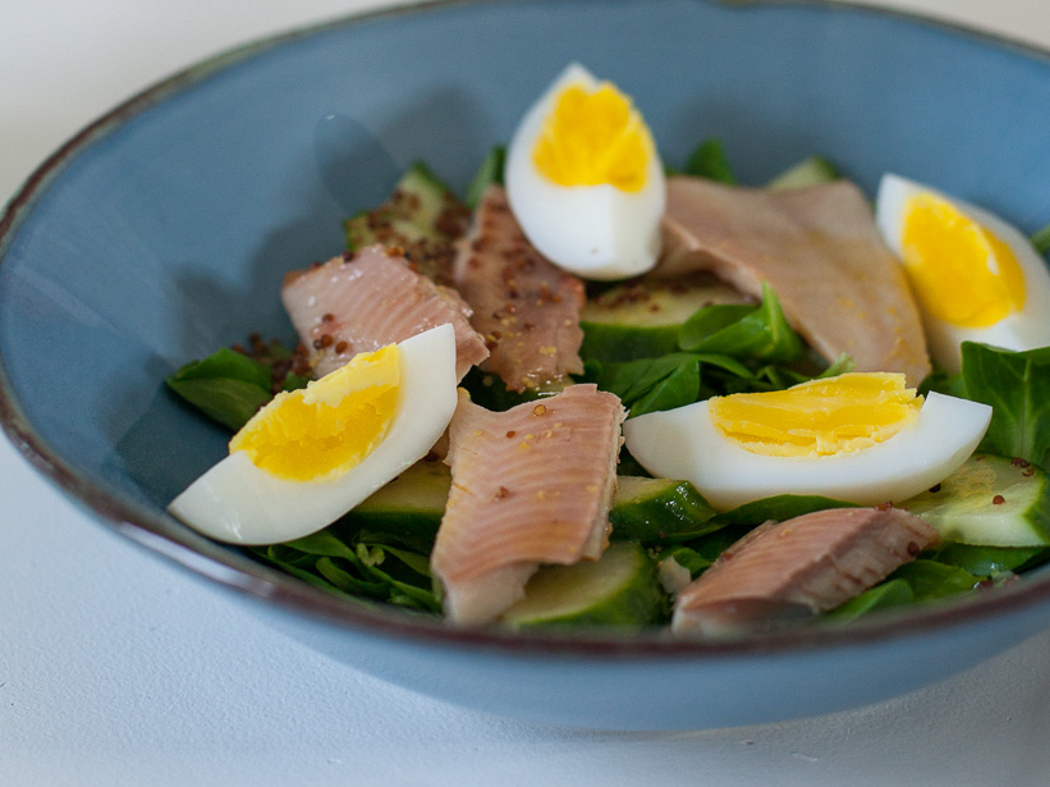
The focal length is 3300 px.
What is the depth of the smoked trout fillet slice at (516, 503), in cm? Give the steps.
Opposite edges: (464, 391), (464, 624)
True size ≈ 4.1 cm
Size in the image = 624 − 391 = 233 px
Distance from the camera = focal length × true size ÷ size in the image = 3300 × 4.1 ÷ 233 = 58.1 cm
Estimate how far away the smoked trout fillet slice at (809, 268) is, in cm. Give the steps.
Opposite edges: (666, 182), (918, 312)
True size ≈ 5.5 cm
Size in the image = √((918 − 666)² + (312 − 182)²) = 284 px
Distance from the camera = focal length × true size ÷ size in the image = 3300 × 5.5 ÷ 284 = 63.9 cm
